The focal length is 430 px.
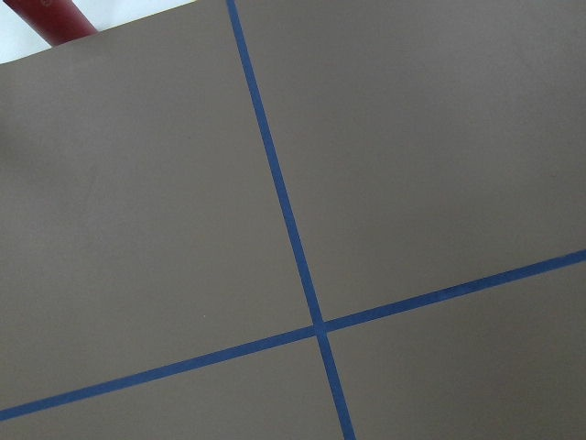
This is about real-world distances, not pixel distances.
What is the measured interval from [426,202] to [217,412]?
0.933 feet

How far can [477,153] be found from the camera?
0.424 metres

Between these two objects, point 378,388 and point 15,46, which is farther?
point 15,46

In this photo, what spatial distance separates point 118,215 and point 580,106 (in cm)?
48.6

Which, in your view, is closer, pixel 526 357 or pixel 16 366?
pixel 526 357

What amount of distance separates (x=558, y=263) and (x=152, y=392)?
1.322 ft

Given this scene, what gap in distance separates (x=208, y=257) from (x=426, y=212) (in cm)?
22.2

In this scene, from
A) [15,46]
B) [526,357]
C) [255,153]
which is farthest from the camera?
[15,46]

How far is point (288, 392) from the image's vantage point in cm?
39.8

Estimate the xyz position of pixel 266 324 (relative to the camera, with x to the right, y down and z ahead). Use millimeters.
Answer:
(-26, 98, 413)

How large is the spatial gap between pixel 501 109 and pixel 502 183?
7.9cm

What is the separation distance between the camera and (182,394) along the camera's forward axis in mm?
408

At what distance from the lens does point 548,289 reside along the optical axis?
39.0 centimetres

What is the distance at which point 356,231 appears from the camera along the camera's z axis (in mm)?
421

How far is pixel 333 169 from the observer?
1.436 feet

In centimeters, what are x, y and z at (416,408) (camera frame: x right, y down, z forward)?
(11.0, 16.7, 38.3)

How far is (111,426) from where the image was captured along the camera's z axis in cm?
41.1

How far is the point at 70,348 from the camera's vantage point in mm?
431

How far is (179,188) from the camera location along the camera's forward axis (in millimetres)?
454

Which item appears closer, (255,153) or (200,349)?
(200,349)

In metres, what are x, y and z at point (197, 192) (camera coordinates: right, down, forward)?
(-0.102, -0.031, 0.450)

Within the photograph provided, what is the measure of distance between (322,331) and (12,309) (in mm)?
327

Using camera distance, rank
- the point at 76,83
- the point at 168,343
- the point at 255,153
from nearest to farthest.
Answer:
the point at 168,343
the point at 255,153
the point at 76,83
